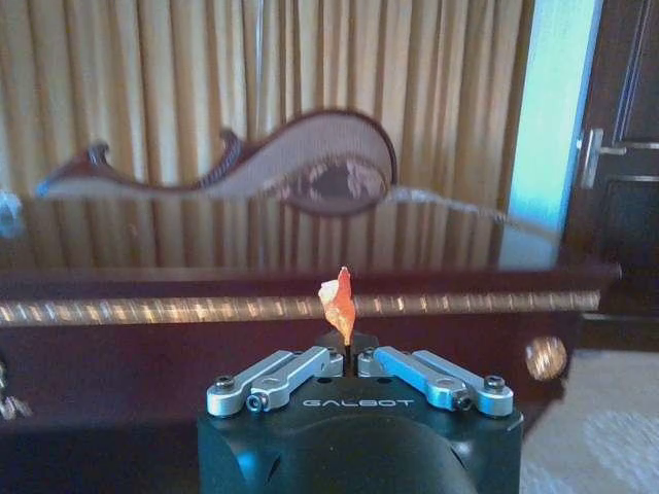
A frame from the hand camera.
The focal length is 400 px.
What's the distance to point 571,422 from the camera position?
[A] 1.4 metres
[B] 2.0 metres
[A]

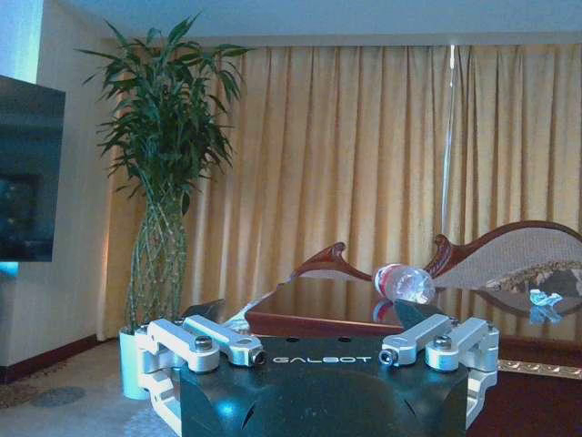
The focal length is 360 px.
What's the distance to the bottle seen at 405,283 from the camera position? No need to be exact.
0.6 metres

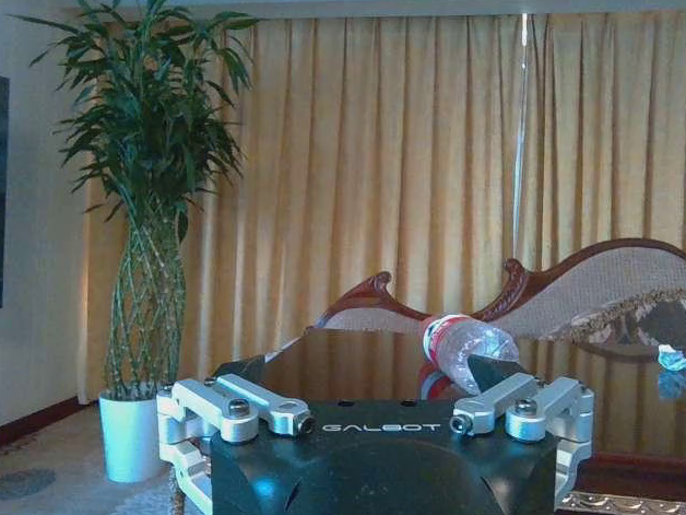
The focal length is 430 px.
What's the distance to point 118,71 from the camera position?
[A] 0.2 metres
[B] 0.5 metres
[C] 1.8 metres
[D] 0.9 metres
[C]

